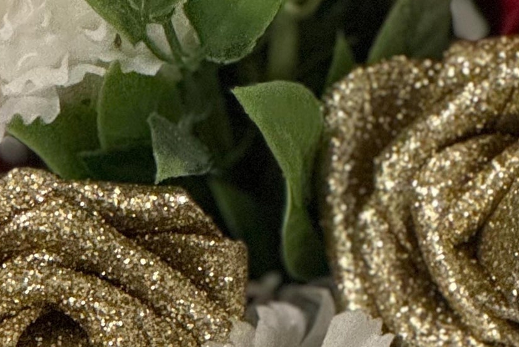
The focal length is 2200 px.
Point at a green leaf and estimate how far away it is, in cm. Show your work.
Location: (296, 163)
Endpoints: (279, 82), (308, 278)
Span in the image = √((308 − 279)² + (278 − 82)²) = 198 px
Actual span ≈ 3.0 cm
Depth = focal length × actual span / span in the image = 2200 × 3.0 / 198 = 33.3 cm
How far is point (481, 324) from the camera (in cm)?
32.7
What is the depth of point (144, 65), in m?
0.32
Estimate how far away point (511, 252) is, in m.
0.33
